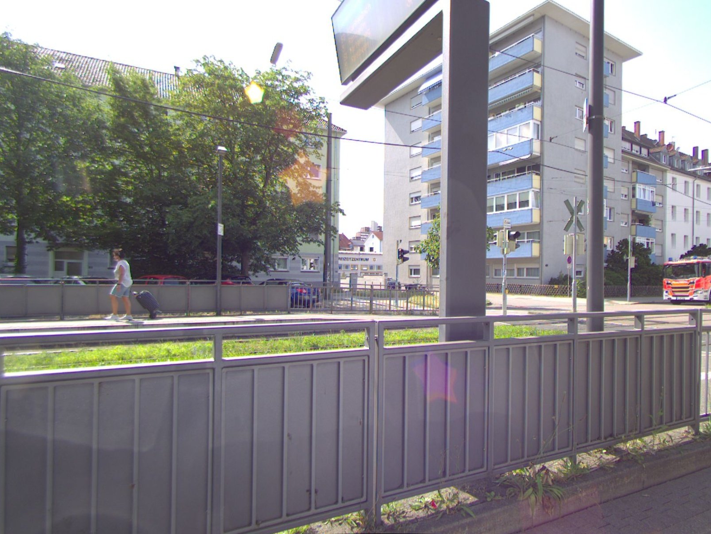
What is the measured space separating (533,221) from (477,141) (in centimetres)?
3645

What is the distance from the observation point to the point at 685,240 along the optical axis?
51.5 metres

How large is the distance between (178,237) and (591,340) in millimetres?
17572

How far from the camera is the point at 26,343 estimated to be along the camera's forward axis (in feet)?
29.6

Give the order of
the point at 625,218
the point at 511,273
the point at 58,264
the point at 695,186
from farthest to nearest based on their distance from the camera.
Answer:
the point at 695,186
the point at 625,218
the point at 511,273
the point at 58,264

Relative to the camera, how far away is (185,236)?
2057cm

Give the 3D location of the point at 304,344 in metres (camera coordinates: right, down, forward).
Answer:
(-1.04, 1.53, 9.10)

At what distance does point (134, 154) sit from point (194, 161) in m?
4.83

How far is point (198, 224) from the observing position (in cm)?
2153

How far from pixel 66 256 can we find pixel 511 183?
1375 inches

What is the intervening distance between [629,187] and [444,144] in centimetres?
5455

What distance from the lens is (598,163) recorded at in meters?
2.99

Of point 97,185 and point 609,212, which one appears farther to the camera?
point 609,212

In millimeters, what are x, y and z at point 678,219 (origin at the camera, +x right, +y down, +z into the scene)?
(39229, -5572, 50494)

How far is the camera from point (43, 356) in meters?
7.65

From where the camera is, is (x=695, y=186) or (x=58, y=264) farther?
(x=695, y=186)

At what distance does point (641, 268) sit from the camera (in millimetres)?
35965

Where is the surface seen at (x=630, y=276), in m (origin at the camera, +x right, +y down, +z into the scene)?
(23.58, 0.77, 35.90)

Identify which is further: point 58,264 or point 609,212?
point 609,212

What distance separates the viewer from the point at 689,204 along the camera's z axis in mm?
51754

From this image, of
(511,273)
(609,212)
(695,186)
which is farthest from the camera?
(695,186)

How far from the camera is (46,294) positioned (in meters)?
11.3

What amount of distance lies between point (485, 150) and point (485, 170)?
0.39ft
